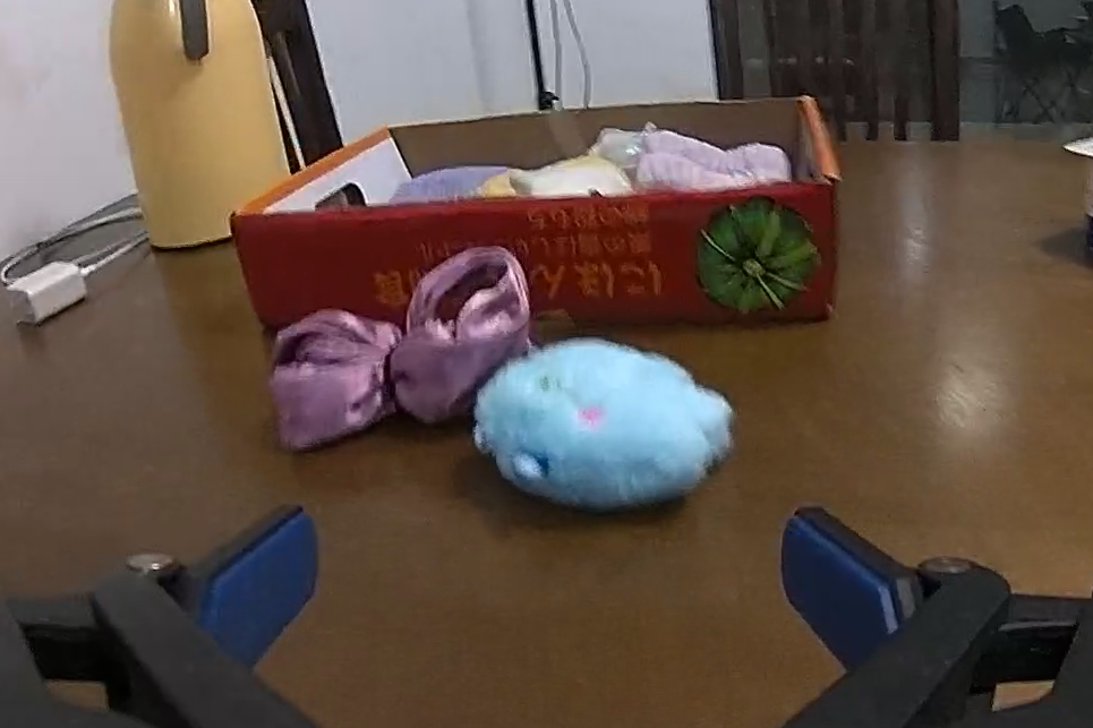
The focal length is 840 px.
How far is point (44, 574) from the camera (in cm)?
28.2
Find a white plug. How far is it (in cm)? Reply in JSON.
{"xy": [43, 292], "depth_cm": 55.5}
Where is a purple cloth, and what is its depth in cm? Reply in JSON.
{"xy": [346, 369], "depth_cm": 35.0}
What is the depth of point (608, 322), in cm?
42.9
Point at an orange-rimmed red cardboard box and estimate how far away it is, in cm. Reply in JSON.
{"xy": [321, 241], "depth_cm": 44.4}
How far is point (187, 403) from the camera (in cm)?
40.8
